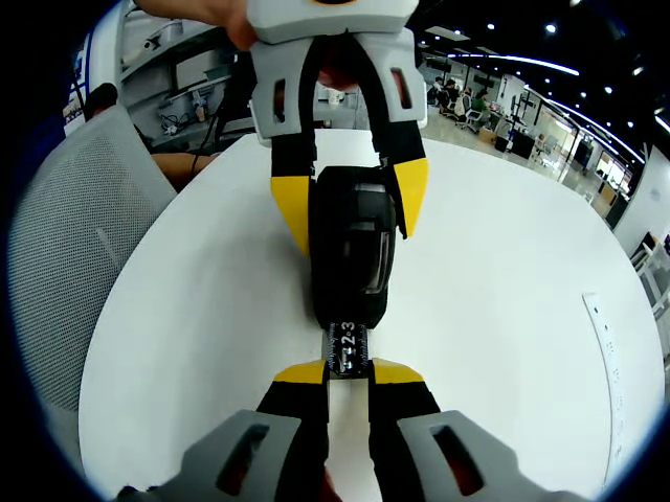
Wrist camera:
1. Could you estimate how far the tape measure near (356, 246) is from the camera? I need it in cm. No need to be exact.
11
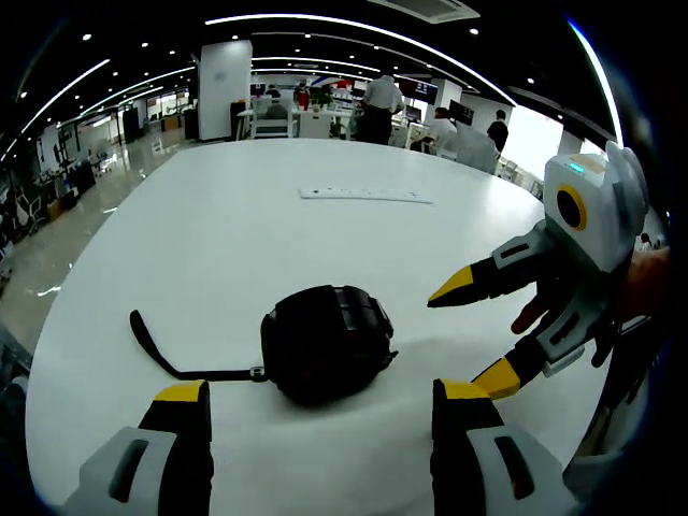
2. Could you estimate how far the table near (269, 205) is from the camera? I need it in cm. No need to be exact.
36
